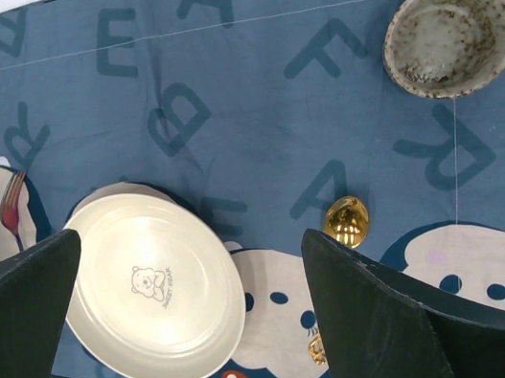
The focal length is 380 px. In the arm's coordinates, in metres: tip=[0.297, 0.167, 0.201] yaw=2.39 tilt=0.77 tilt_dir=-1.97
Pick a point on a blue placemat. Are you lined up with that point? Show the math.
Blue placemat: pixel (221, 80)
Going straight down, the gripper lands at: (261, 174)
Error right in the image: about -0.036 m
Error up in the image: about 0.079 m
Image right, in the arm's axes = (cos(yaw), sin(yaw)) = (cos(2.39), sin(2.39)) = (-0.731, 0.683)
Image up, in the arm's axes = (-sin(yaw), cos(yaw)) = (-0.683, -0.731)
Move = error right * image right + error up * image up = -0.036 * (-0.731, 0.683) + 0.079 * (-0.683, -0.731) = (-0.028, -0.082) m
New position = tip + move = (0.297, 0.167) + (-0.028, -0.082) = (0.269, 0.085) m
Length of the move = sqrt((-0.028)^2 + (-0.082)^2) = 0.087 m
Lined up (within 0.02 m)? 0.087 >= 0.02, so no
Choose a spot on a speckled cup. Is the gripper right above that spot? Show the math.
Speckled cup: pixel (445, 41)
Going straight down, the gripper lands at: (261, 174)
Error right in the image: about 0.127 m
Error up in the image: about 0.102 m
Image right, in the arm's axes = (cos(yaw), sin(yaw)) = (cos(2.39), sin(2.39)) = (-0.731, 0.683)
Image up, in the arm's axes = (-sin(yaw), cos(yaw)) = (-0.683, -0.731)
Move = error right * image right + error up * image up = 0.127 * (-0.731, 0.683) + 0.102 * (-0.683, -0.731) = (-0.163, 0.012) m
New position = tip + move = (0.297, 0.167) + (-0.163, 0.012) = (0.134, 0.179) m
Length of the move = sqrt((-0.163)^2 + 0.012^2) = 0.163 m
Lined up (within 0.02 m)? 0.163 >= 0.02, so no
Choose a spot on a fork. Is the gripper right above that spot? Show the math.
Fork: pixel (9, 209)
Going straight down, the gripper lands at: (261, 174)
Error right in the image: about -0.279 m
Error up in the image: about -0.053 m
Image right, in the arm's axes = (cos(yaw), sin(yaw)) = (cos(2.39), sin(2.39)) = (-0.731, 0.683)
Image up, in the arm's axes = (-sin(yaw), cos(yaw)) = (-0.683, -0.731)
Move = error right * image right + error up * image up = -0.279 * (-0.731, 0.683) + (-0.053) * (-0.683, -0.731) = (0.240, -0.152) m
New position = tip + move = (0.297, 0.167) + (0.240, -0.152) = (0.537, 0.015) m
Length of the move = sqrt(0.240^2 + (-0.152)^2) = 0.284 m
Lined up (within 0.02 m)? 0.284 >= 0.02, so no
